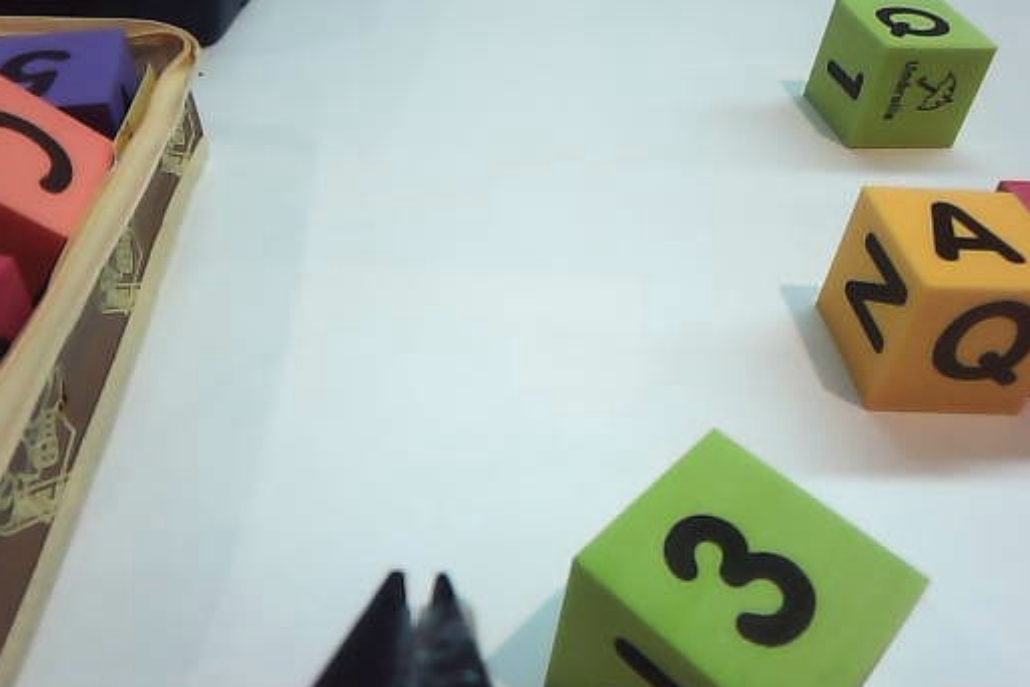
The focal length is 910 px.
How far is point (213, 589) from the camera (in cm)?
21.9
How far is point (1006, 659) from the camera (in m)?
0.222
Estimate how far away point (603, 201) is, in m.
0.360
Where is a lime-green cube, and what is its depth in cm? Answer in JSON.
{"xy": [900, 65], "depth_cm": 38.4}
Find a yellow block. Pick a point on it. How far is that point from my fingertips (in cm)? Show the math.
Where the fingertips would meet: pixel (416, 609), depth: about 9.5 cm
Yellow block: pixel (950, 300), depth: about 25.6 cm
Forward = object depth - fingertip depth = 25.6 - 9.5 = 16.1 cm
Right of the fingertips: about 13.4 cm
Down from the fingertips: about -2.2 cm
Straight-line distance = sqrt(forward^2 + right^2 + down^2) = sqrt(16.1^2 + 13.4^2 + (-2.2)^2) = 21.1 cm
